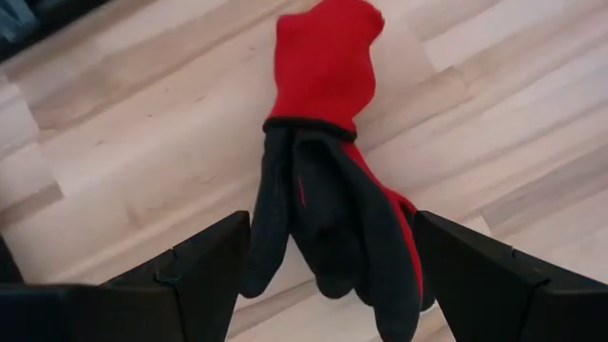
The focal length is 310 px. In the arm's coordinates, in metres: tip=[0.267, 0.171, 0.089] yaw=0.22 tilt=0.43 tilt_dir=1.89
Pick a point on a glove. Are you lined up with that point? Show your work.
Glove: at (326, 203)
Spot straight below the gripper: (330, 218)
Gap right in the image ≈ -0.002 m
Gap up in the image ≈ 0.008 m
Image right, in the arm's axes = (cos(yaw), sin(yaw)) = (cos(0.22), sin(0.22)) = (0.976, 0.218)
Image up, in the arm's axes = (-sin(yaw), cos(yaw)) = (-0.218, 0.976)
Move = gap right × image right + gap up × image up = -0.002 × (0.976, 0.218) + 0.008 × (-0.218, 0.976) = (-0.004, 0.007) m
New position = tip + move = (0.267, 0.171) + (-0.004, 0.007) = (0.263, 0.178) m
Length of the move = √((-0.004)² + 0.007²) = 0.008 m
Lined up (within 0.02 m)? 0.008 < 0.02, so yes
